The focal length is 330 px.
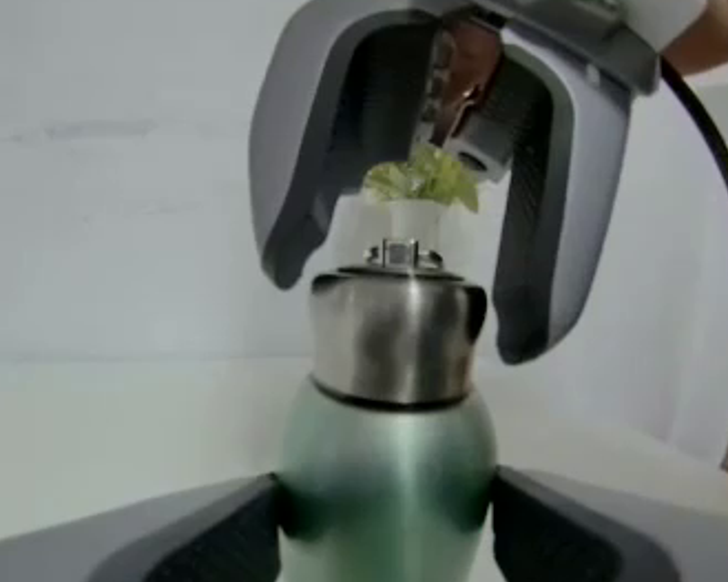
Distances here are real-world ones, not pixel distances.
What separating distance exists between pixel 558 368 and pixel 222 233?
2.153 ft

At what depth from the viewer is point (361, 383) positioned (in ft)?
0.25

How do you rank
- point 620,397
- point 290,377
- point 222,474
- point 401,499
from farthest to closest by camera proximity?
point 620,397 > point 290,377 > point 222,474 > point 401,499

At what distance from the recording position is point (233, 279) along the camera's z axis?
412mm

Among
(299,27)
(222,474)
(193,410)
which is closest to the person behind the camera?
(299,27)

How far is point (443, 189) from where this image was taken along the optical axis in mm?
368

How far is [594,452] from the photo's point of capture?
0.31 m

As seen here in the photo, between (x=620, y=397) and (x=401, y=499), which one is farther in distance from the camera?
(x=620, y=397)

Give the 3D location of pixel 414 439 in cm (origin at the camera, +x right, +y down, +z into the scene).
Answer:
(1.2, 3.4, 7.2)

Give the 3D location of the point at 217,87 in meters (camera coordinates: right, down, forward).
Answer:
(-0.184, -0.260, 0.375)

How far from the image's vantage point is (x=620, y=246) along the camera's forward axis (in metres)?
0.67

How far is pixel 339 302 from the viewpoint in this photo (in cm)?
7.8

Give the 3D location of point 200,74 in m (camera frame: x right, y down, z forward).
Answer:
(-0.206, -0.276, 0.364)

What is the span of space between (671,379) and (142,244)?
1417mm

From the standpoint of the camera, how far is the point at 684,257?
818 millimetres

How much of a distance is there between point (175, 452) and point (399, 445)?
259mm

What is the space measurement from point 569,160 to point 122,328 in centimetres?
46.9

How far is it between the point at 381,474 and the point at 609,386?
888 mm

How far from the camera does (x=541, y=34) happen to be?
0.09 m

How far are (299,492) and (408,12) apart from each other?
151 millimetres

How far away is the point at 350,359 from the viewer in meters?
0.08

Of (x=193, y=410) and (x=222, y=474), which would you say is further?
(x=193, y=410)

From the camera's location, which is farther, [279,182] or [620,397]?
[620,397]
